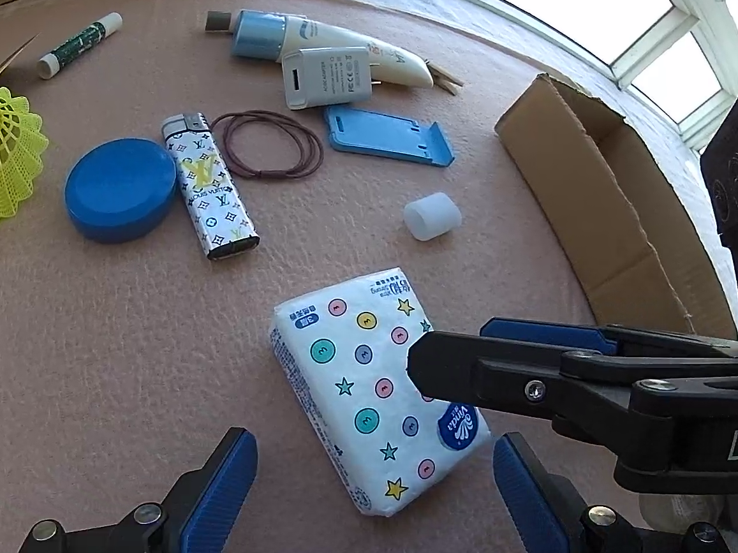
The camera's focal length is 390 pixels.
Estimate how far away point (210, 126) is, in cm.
16.7
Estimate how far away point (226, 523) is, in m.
0.088
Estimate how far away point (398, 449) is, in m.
0.119
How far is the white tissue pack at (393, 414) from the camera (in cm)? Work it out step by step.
Actual size ≈ 7.4 cm
Edges: (324, 288), (432, 484)
Size in pixels = √((432 − 324)² + (484 − 288)²) = 224 px
Distance = focal length × actual size ÷ size in pixels = 390 × 7.4 ÷ 224 = 12.9 cm
